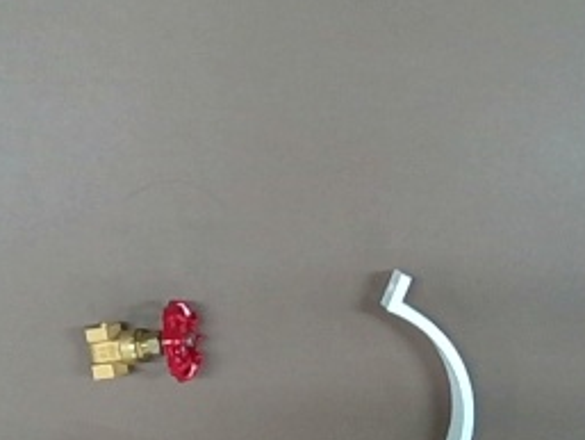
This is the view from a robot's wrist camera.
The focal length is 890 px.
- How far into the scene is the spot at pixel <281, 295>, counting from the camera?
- Roughly 59.0 cm.
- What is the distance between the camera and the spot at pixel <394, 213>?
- That's 59.8 cm.
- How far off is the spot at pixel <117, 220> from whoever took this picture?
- 57.8 cm from the camera.
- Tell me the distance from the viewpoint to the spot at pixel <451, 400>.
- The depth is 60.4 cm.
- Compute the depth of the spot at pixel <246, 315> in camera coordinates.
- Somewhere near 58.8 cm.
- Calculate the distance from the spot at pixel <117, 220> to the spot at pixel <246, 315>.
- They're about 10.7 cm apart.
